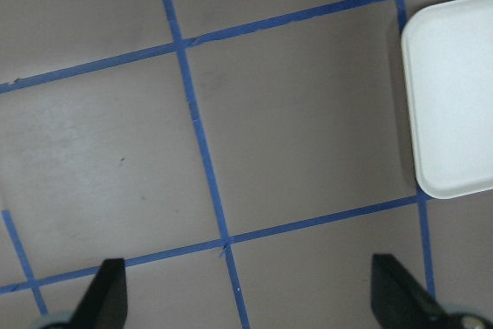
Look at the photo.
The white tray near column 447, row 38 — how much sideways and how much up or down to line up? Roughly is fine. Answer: right 24 cm, up 11 cm
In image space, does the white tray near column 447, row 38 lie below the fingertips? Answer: no
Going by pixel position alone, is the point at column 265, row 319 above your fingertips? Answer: no
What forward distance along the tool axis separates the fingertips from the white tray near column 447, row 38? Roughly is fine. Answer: 29 cm
